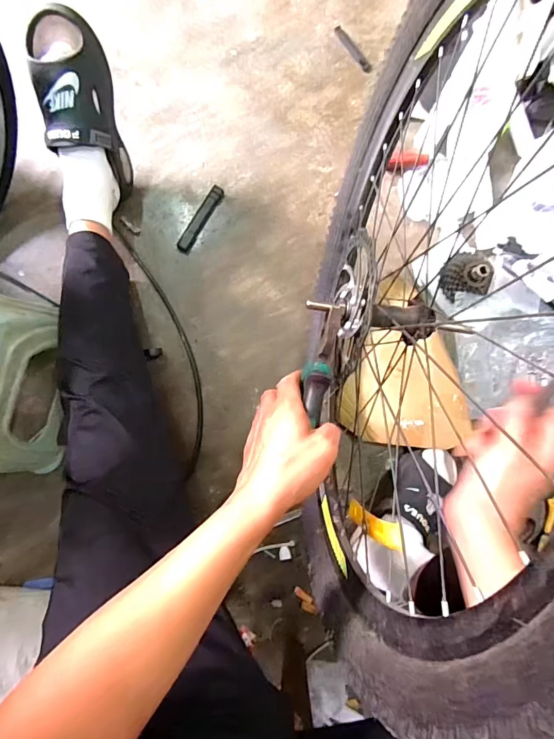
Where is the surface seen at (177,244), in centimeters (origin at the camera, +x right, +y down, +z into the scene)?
(-18.3, -23.0, 74.8)

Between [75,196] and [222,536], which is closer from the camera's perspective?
[222,536]

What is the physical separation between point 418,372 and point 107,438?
19.56 inches

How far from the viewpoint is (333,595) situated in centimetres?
42.2

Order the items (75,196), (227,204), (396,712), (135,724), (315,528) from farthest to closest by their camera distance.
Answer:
(227,204), (75,196), (315,528), (135,724), (396,712)

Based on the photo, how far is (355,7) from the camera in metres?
0.809

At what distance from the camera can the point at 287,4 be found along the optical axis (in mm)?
812

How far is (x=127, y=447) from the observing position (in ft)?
1.658

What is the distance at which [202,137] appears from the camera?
2.548ft

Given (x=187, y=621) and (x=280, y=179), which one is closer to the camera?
(x=187, y=621)

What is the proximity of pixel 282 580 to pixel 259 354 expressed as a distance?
15.79 inches

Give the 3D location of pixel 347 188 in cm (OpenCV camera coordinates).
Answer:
(10.5, -27.0, 60.8)

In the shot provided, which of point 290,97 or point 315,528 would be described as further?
point 290,97

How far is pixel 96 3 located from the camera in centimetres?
79.6

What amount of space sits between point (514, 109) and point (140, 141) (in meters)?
0.702

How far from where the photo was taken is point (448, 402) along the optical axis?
68.2 centimetres

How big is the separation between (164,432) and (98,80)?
21.89 inches

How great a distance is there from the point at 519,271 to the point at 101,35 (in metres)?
0.918

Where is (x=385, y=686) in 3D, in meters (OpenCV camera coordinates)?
(0.074, 0.216, 0.277)

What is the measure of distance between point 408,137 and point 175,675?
903mm

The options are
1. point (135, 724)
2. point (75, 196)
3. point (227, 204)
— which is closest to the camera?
point (135, 724)

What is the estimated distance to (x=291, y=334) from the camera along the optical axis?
747 mm

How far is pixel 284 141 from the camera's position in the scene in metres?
0.786
